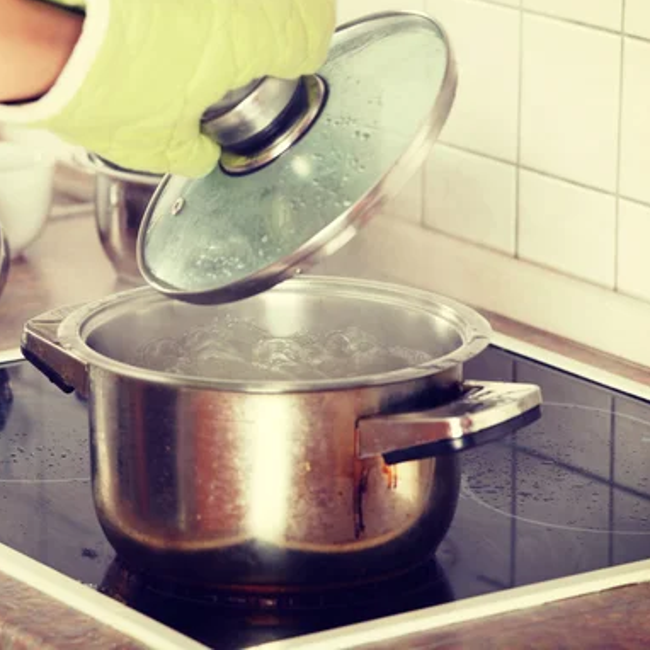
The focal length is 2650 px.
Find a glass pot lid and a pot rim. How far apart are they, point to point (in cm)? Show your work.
Glass pot lid: at (305, 165), depth ≈ 139.4 cm
Pot rim: at (310, 283), depth ≈ 151.0 cm
Difference across the image ≈ 6.1 cm
Depth difference = 151.0 − 139.4 = 11.6 cm
Distance = √(difference across the image² + depth difference²) = √(6.1² + 11.6²) = 13.1 cm
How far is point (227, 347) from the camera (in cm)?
146.5
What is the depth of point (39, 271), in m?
1.940
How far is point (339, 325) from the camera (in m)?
1.499
